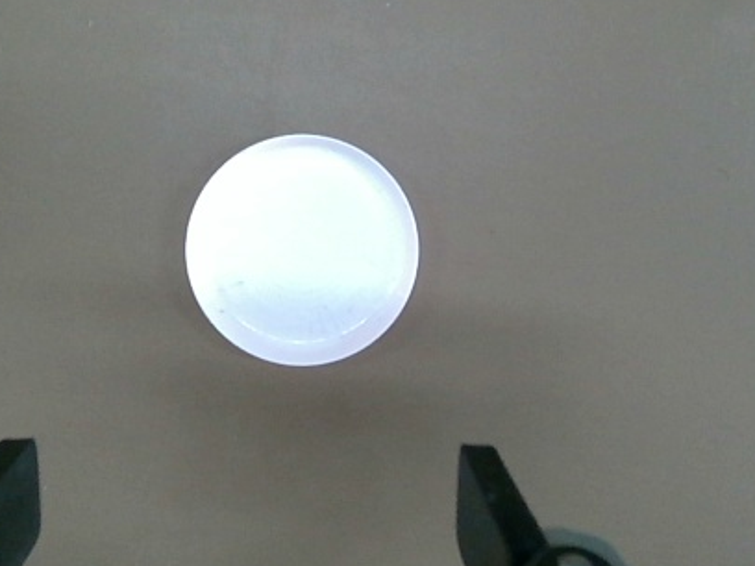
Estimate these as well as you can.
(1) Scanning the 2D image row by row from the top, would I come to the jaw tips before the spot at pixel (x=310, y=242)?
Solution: No.
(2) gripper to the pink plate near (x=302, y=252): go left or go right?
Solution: Right.
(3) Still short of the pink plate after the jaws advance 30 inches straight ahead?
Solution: No.
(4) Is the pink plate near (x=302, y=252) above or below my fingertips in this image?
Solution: Above.
